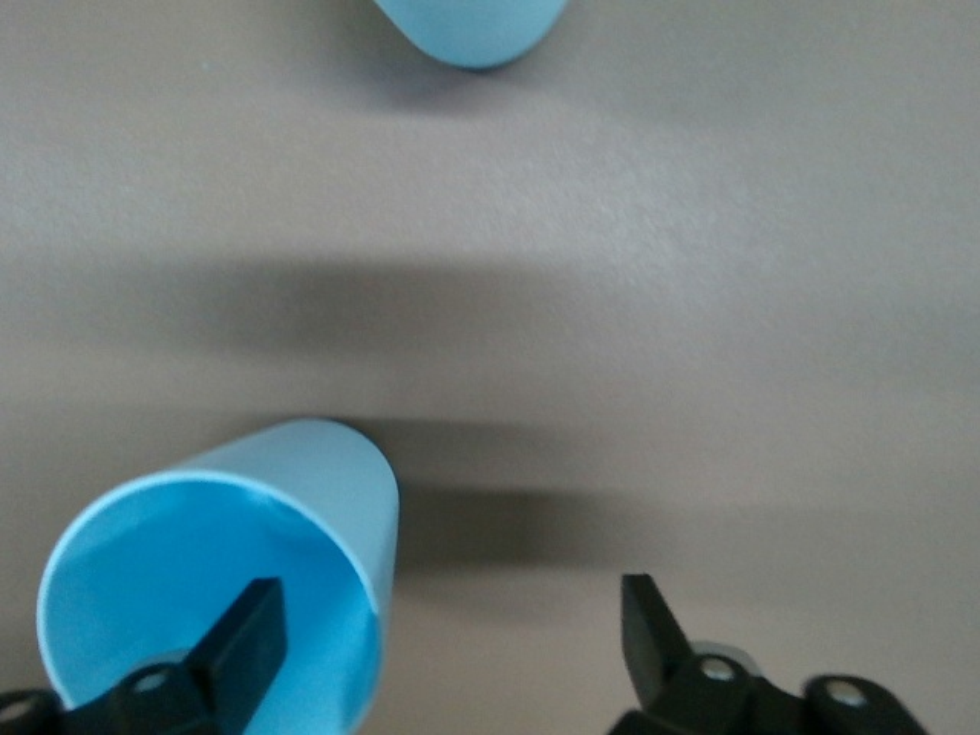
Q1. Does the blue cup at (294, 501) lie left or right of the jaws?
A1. left

